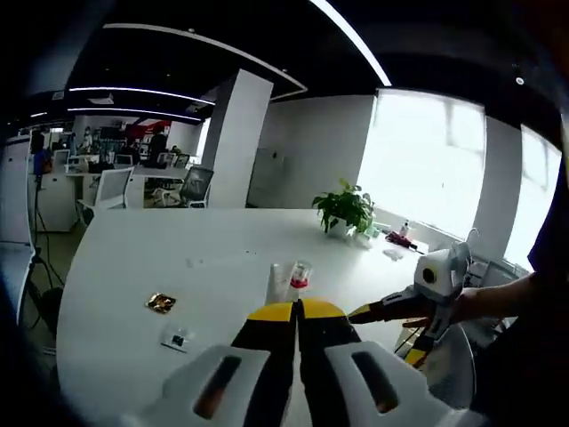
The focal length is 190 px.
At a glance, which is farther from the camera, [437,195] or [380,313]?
[437,195]

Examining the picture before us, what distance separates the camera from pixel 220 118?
2593mm

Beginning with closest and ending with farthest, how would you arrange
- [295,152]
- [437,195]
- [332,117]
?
[437,195] → [332,117] → [295,152]

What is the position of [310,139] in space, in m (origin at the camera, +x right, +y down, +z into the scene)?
(0.396, -1.297, 3.082)

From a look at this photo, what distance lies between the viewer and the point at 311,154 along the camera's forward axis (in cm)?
307.7

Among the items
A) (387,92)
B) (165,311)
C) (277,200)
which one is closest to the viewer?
(165,311)

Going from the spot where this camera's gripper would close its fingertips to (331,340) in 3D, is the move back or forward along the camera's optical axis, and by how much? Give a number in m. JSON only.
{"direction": "back", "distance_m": 0.065}

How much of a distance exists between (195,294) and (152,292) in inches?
4.71

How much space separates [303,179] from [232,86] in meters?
2.003

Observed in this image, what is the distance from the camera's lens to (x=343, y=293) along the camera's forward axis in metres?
0.575

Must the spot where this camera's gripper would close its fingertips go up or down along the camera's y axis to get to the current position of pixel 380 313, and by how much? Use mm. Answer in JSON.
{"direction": "down", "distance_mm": 99}

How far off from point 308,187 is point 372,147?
1.231 metres

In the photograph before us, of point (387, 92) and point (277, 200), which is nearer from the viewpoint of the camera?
point (387, 92)

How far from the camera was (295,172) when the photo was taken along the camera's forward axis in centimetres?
331.1

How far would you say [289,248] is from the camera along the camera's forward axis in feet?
2.748

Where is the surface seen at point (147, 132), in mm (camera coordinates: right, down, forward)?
(-3467, -2007, 3329)

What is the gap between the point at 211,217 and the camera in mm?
980

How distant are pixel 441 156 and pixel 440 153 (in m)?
0.038

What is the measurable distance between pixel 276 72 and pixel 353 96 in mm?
1320

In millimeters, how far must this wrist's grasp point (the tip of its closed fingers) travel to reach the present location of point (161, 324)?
363

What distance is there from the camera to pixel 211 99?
4225 mm

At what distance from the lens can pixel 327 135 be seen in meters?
2.859

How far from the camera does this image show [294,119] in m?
3.342

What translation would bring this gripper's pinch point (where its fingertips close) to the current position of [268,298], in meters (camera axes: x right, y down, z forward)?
(-0.036, 0.119, 0.224)

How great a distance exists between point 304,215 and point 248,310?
3.779 ft

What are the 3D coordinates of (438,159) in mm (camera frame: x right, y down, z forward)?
(1916, -686, 1741)
